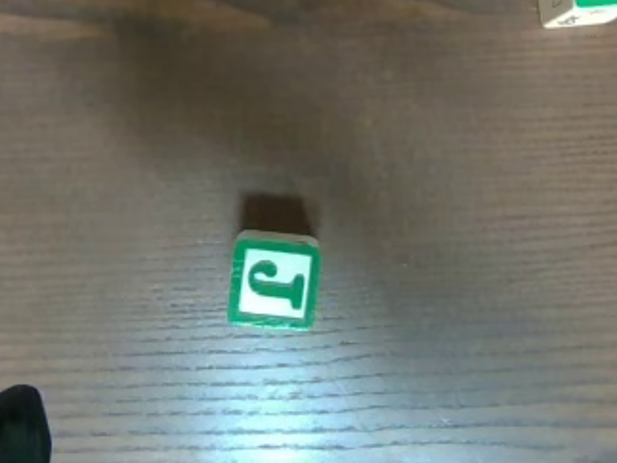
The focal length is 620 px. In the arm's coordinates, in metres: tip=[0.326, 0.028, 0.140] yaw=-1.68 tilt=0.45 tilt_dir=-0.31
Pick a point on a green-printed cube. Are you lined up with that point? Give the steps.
Green-printed cube: pixel (276, 259)
Going straight down, the gripper lands at: (306, 297)
Offset right in the picture ≈ -0.010 m
Offset up in the picture ≈ 0.013 m
Picture right, in the arm's axes = (cos(yaw), sin(yaw)) = (cos(-1.68), sin(-1.68)) = (-0.109, -0.994)
Picture up, in the arm's axes = (-sin(yaw), cos(yaw)) = (0.994, -0.109)
Move = offset right × picture right + offset up × picture up = -0.010 × (-0.109, -0.994) + 0.013 × (0.994, -0.109) = (0.014, 0.009) m
Target = tip + move = (0.326, 0.028) + (0.014, 0.009) = (0.340, 0.037) m
Length of the move = √(0.014² + 0.009²) = 0.017 m
Lined up (within 0.02 m)? 0.017 < 0.02, so yes
